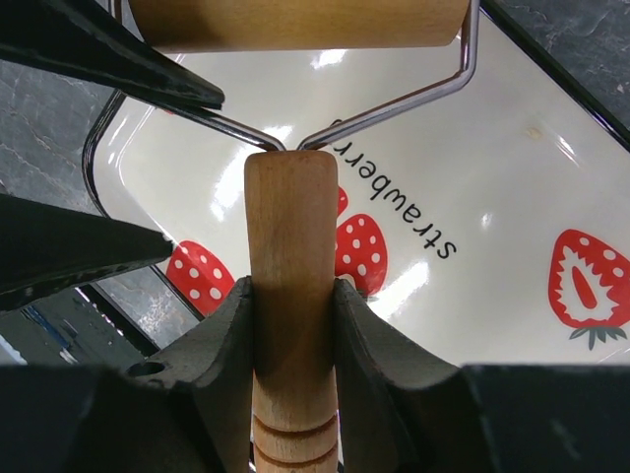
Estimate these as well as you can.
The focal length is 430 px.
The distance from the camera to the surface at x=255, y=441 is 140 mm.
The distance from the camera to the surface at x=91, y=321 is 367 mm.
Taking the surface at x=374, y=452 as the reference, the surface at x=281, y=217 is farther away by 53 mm.
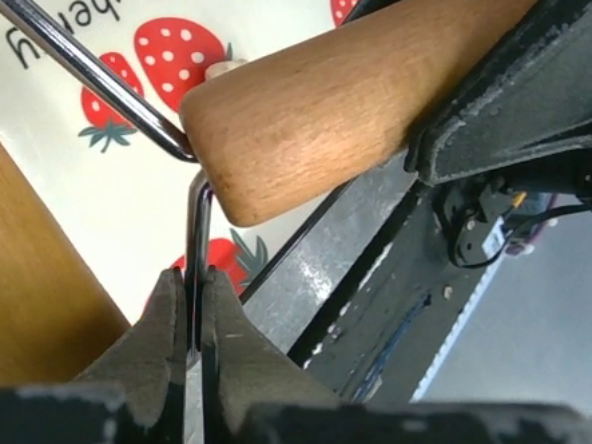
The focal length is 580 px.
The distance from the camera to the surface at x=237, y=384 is 78 mm.
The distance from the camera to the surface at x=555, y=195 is 578 mm.
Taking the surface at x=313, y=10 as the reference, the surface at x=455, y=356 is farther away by 165 mm.
